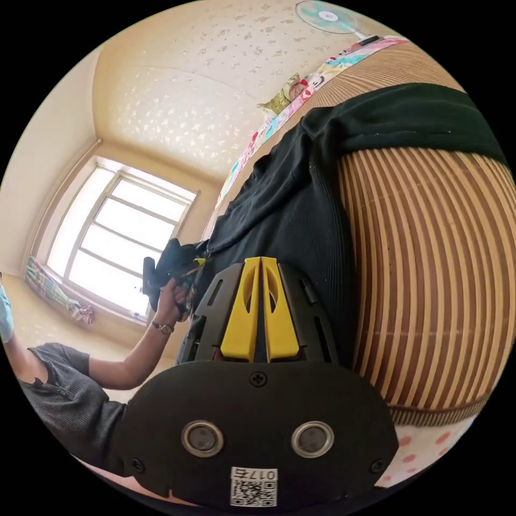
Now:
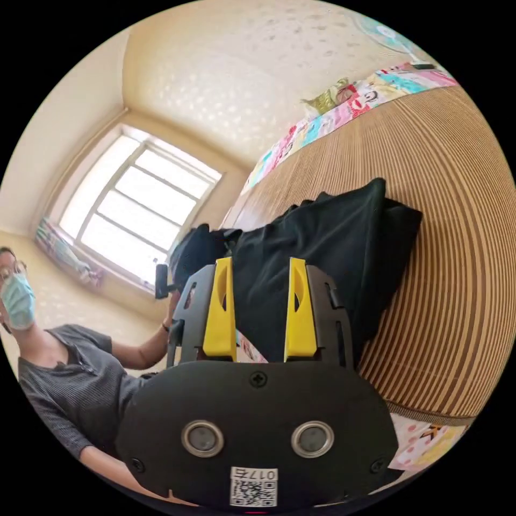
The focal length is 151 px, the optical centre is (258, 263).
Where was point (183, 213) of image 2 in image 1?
[163, 238]
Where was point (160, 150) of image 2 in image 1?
[135, 178]
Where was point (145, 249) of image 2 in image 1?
[131, 280]
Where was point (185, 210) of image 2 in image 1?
[165, 235]
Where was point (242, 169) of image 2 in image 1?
[214, 185]
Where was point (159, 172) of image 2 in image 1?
[135, 201]
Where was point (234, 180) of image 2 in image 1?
[207, 197]
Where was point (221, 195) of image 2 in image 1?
[198, 214]
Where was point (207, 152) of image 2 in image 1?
[179, 174]
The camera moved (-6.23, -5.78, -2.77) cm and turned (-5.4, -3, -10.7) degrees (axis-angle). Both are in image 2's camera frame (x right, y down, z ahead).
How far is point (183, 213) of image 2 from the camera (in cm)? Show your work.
In image 1: (163, 238)
Lens distortion: too large to triangulate
Estimated depth ≈ 178.7 cm
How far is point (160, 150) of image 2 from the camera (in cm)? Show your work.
In image 1: (135, 178)
Lens distortion: too large to triangulate
Estimated depth ≈ 149.6 cm
